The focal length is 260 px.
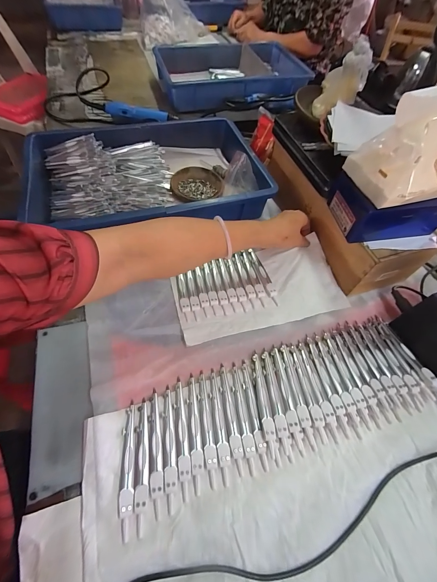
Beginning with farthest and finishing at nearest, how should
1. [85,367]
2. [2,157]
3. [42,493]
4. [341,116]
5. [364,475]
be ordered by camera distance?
[2,157]
[341,116]
[85,367]
[364,475]
[42,493]

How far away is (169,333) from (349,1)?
142.5 cm

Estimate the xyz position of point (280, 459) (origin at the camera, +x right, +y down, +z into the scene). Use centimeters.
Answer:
(7.5, 20.4, 30.9)

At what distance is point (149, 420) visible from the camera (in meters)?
0.319

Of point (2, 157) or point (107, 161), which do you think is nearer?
point (107, 161)

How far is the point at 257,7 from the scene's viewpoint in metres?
1.212

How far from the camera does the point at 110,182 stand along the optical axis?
1.653 ft

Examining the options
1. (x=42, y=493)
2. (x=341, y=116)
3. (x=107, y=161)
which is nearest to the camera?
(x=42, y=493)

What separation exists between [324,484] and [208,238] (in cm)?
32.7

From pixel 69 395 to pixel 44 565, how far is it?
0.525 ft

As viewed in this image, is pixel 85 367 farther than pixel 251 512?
Yes

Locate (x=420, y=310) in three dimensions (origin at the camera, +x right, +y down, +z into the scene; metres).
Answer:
(0.284, 0.027, 0.360)

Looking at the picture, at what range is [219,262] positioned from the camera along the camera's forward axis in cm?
46.1

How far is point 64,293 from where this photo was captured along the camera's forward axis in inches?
9.56

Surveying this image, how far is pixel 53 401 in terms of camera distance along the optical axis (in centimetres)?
33.3

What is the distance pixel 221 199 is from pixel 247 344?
0.254 m

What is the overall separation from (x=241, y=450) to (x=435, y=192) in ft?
1.319

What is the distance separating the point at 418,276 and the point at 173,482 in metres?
0.513

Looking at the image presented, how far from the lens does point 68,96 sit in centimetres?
76.9

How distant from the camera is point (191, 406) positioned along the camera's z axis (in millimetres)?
333

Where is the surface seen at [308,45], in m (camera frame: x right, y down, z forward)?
(0.371, -1.017, 1.059)

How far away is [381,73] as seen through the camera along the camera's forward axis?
4.238 feet

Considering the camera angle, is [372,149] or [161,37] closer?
[372,149]
